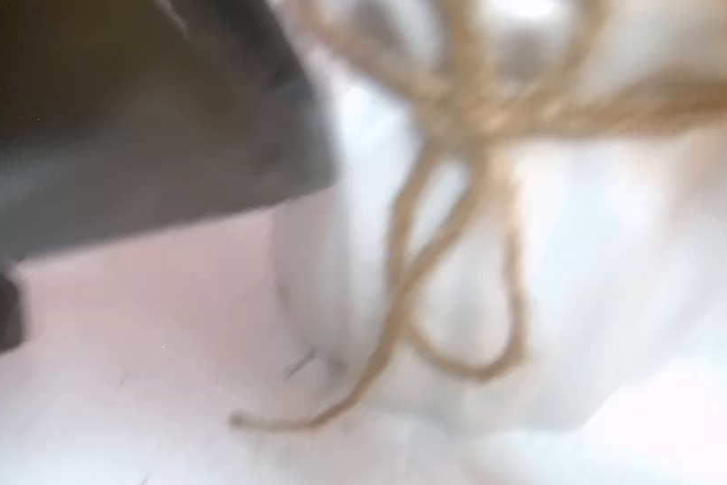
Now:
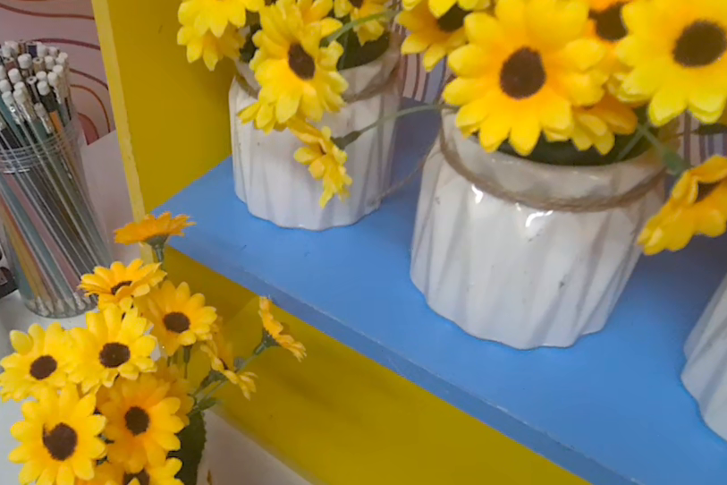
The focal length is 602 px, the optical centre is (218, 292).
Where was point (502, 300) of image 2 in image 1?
out of view
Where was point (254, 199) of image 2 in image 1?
out of view
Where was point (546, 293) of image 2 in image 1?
out of view
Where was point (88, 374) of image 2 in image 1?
out of view
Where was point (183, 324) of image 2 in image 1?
out of view
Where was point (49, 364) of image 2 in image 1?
out of view
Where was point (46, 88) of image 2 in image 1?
out of view
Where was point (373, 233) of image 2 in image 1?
out of view
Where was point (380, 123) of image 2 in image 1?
out of view
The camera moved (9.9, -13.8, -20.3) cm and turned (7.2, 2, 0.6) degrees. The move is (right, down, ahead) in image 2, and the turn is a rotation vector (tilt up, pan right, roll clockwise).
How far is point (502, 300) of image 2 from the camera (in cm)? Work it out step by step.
In image 1: out of view, so can't triangulate
Depth ≈ 24.9 cm
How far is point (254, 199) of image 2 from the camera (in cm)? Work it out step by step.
In image 1: out of view, so can't triangulate
Depth ≈ 33.6 cm
